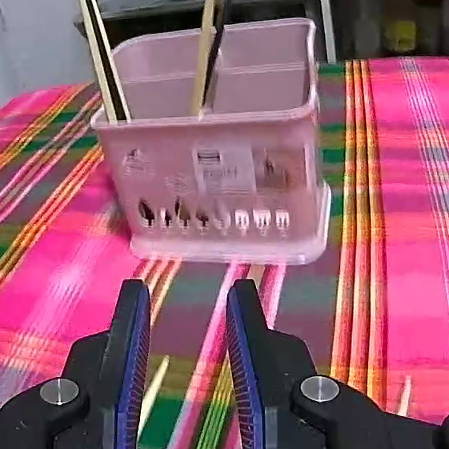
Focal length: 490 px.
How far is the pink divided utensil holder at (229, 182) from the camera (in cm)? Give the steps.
Real size: about 14.0 cm
Edges: (104, 158), (319, 139)
Apparent size = sqrt((319 - 104)^2 + (158 - 139)^2) = 216 px
Distance from the camera = focal length * real size / apparent size = 490 * 14.0 / 216 = 31.8 cm
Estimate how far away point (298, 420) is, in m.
0.07
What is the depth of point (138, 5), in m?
1.37
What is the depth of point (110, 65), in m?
0.34
